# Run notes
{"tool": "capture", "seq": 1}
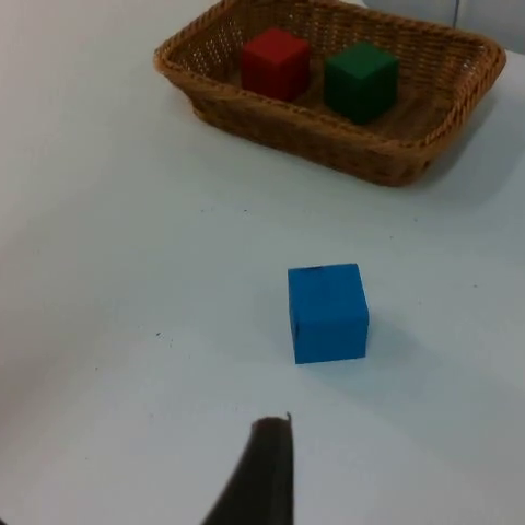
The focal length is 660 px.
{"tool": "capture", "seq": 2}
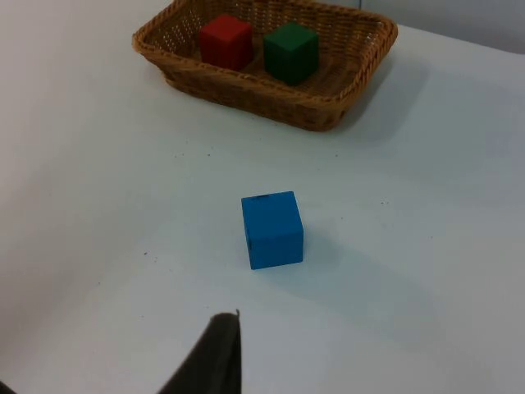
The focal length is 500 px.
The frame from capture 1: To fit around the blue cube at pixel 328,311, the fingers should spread 5.1 centimeters.
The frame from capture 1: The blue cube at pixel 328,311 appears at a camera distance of 43.9 centimeters.
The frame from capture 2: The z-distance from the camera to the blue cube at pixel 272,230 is 43.5 centimeters.
